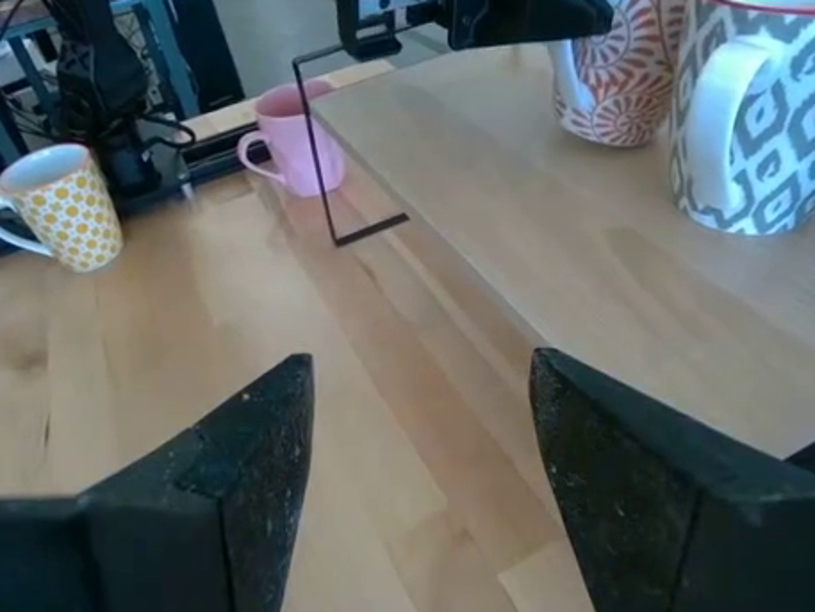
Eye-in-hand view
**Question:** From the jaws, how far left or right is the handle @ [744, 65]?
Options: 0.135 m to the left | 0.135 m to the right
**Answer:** 0.135 m to the right

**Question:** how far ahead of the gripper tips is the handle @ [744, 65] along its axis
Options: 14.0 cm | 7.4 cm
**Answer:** 14.0 cm

